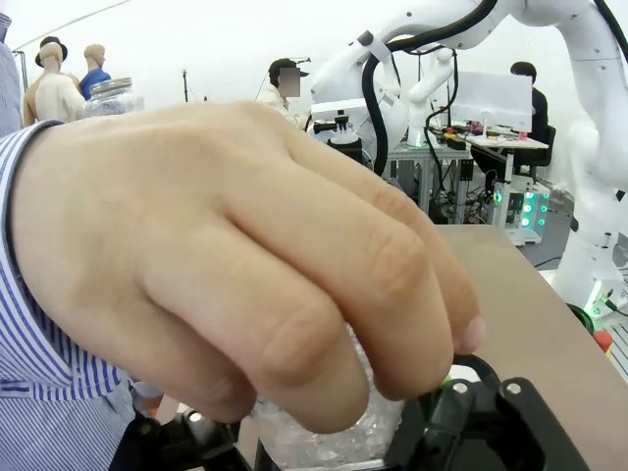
In this image, the depth of the point at (x=607, y=364) is roughly 0.37 metres.
The 3D distance between the point at (x=607, y=364) and the point at (x=594, y=258) comes to 0.30 metres.
The point at (x=460, y=105) has a depth from the camera of 2.21 metres.
The point at (x=584, y=264) sits 0.60 metres from the camera.
